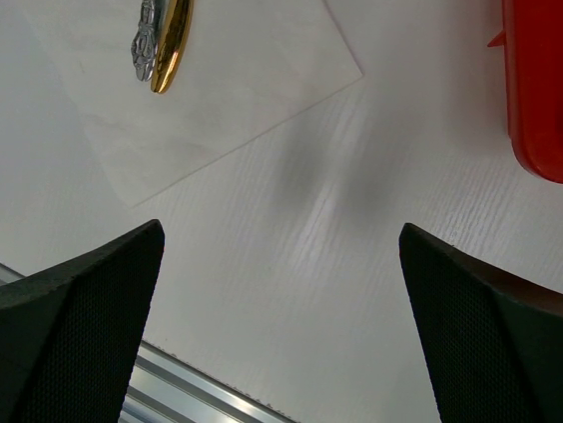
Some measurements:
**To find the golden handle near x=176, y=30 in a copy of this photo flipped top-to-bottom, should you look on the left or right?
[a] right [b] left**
[b] left

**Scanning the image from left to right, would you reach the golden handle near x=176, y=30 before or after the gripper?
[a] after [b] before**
[b] before

